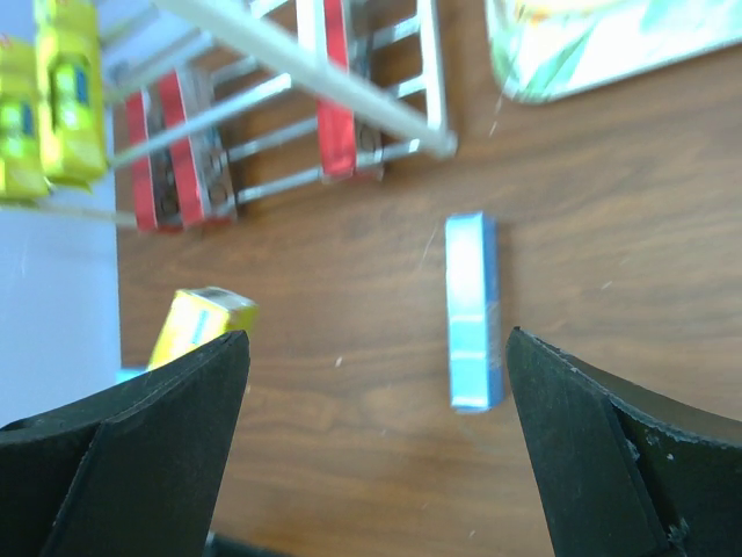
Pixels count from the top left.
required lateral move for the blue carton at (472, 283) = right
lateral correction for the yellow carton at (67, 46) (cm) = 26.6 to the left
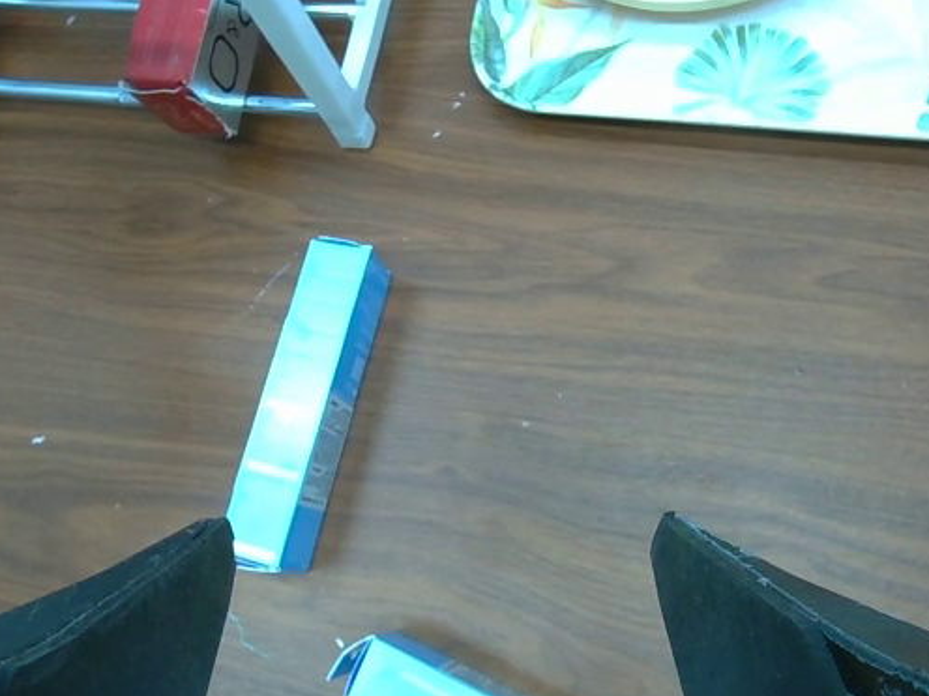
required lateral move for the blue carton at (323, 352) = left
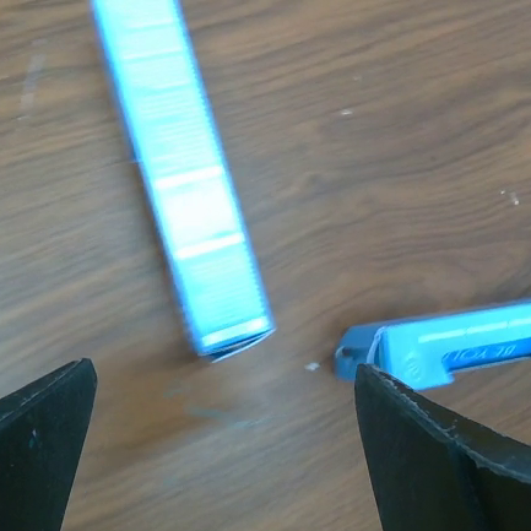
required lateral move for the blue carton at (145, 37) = left
